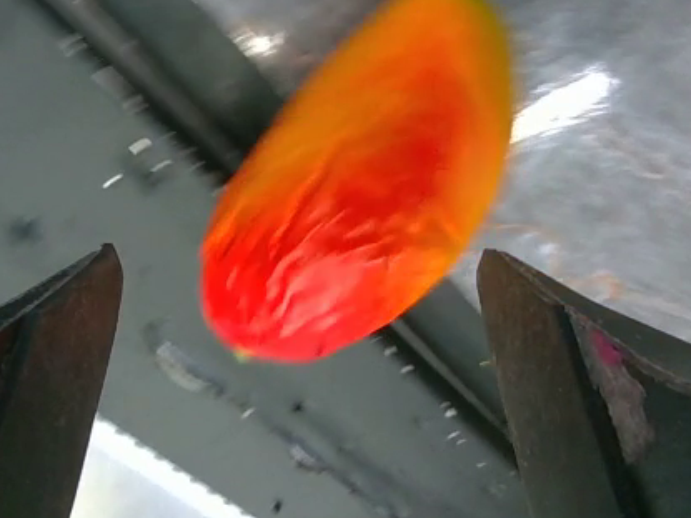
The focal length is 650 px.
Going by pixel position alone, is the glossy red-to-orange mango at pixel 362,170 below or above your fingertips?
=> Above
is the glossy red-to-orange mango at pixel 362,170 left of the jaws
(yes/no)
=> No
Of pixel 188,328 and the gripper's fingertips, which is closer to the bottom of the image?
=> Pixel 188,328
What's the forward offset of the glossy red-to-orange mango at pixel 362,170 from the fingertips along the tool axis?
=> Approximately 10 millimetres
